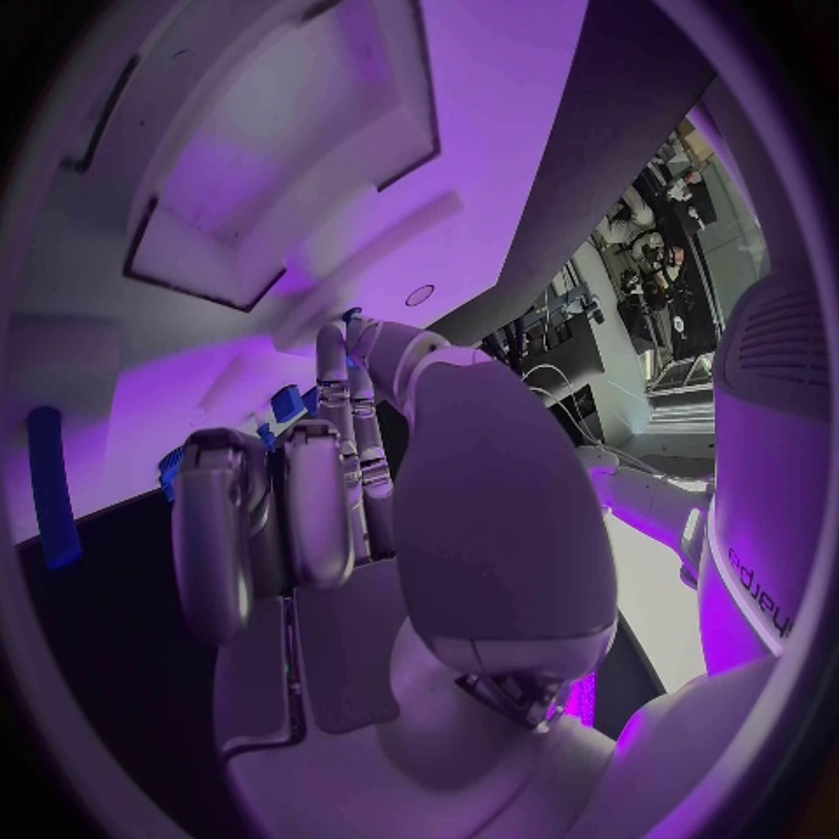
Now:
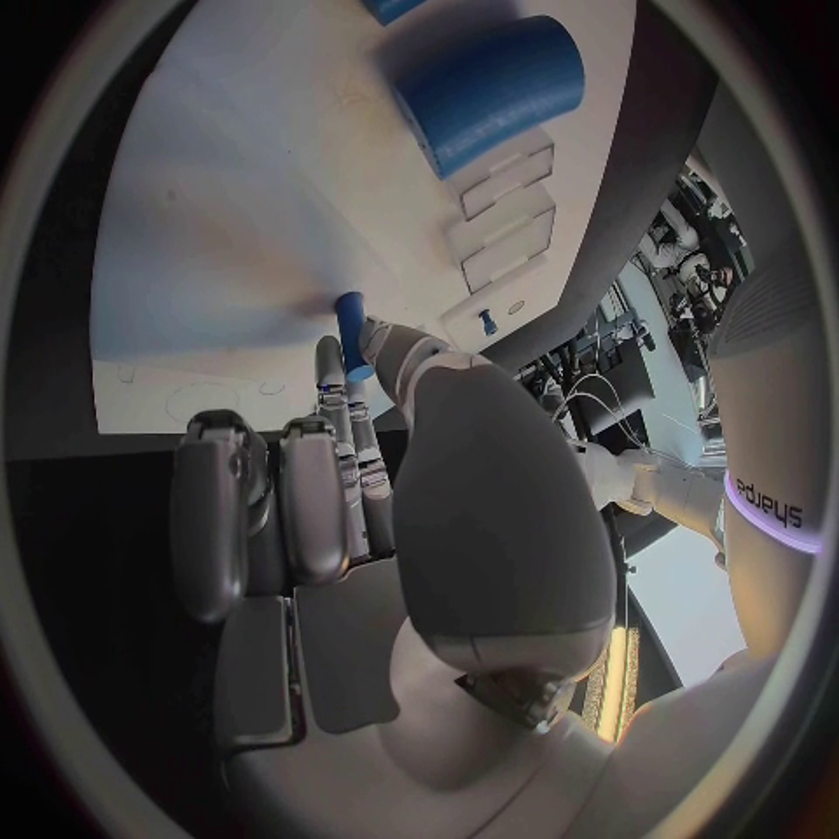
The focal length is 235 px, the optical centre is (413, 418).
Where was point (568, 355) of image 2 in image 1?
[515, 332]
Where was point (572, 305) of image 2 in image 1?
[520, 282]
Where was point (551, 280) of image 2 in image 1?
[483, 248]
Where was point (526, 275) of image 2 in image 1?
[423, 238]
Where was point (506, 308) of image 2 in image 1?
[400, 298]
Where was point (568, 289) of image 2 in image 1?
[514, 262]
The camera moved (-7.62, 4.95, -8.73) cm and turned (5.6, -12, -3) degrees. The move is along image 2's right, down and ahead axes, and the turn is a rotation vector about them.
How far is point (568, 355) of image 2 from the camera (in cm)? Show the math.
In image 1: (515, 332)
Lens distortion: too large to triangulate
Estimated depth ~ 70.6 cm
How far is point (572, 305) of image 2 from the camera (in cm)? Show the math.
In image 1: (520, 282)
Lens distortion: too large to triangulate
Estimated depth ~ 35.1 cm
